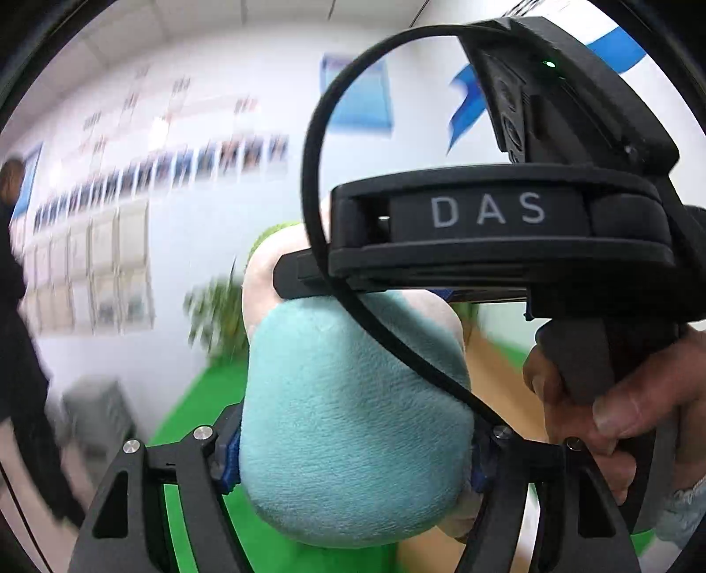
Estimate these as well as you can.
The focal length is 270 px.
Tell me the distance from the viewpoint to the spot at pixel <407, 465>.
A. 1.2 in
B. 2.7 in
B.
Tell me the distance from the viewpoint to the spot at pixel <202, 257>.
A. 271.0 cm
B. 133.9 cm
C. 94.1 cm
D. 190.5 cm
B.
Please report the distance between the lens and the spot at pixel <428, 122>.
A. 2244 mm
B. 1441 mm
B.
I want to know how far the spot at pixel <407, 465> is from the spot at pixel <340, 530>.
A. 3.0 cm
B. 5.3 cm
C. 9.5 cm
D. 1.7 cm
A.
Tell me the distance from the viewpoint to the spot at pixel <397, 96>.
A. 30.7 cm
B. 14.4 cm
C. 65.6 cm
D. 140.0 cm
D.
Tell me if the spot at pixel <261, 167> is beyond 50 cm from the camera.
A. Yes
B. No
A.
